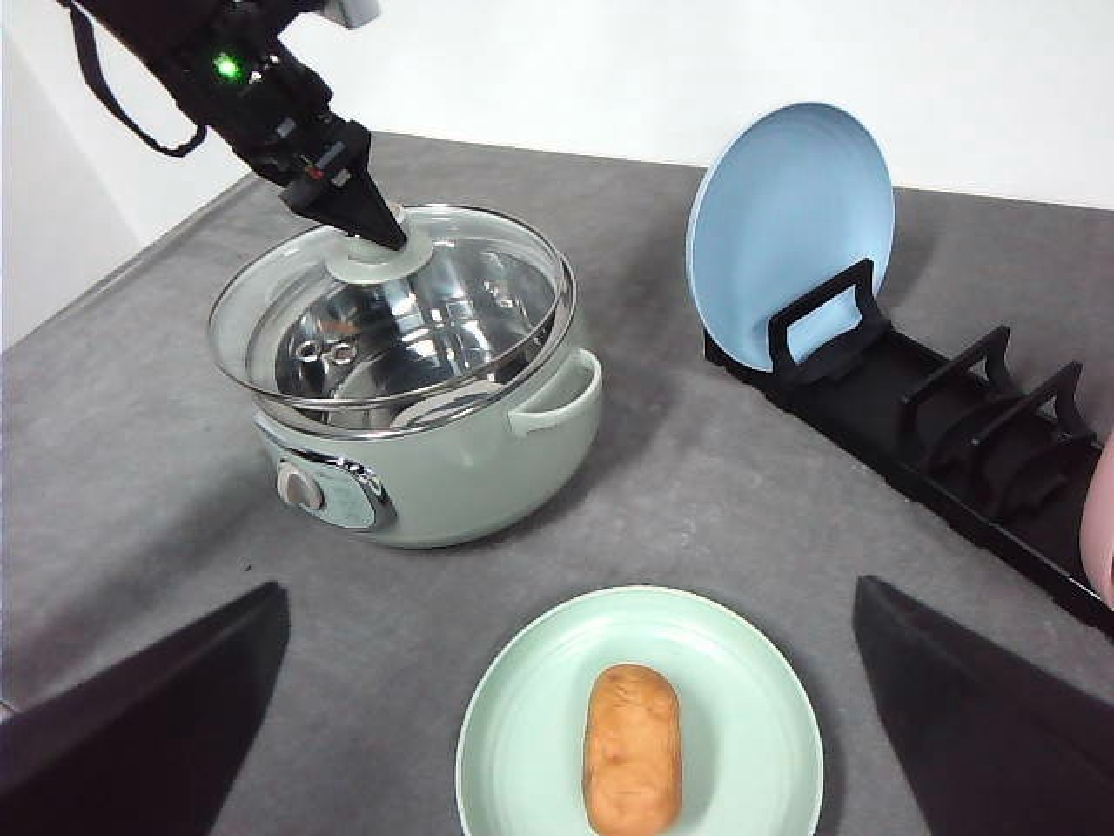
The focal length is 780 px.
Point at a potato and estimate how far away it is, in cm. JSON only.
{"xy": [630, 744], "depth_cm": 40.6}
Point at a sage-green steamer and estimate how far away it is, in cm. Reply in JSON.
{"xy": [470, 478], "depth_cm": 51.0}
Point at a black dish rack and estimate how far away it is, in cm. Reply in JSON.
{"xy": [940, 418], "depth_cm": 57.0}
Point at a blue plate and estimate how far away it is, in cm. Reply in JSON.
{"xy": [791, 208], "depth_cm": 61.7}
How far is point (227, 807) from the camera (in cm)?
9.3
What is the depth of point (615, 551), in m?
0.556
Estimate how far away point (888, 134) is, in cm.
78.6
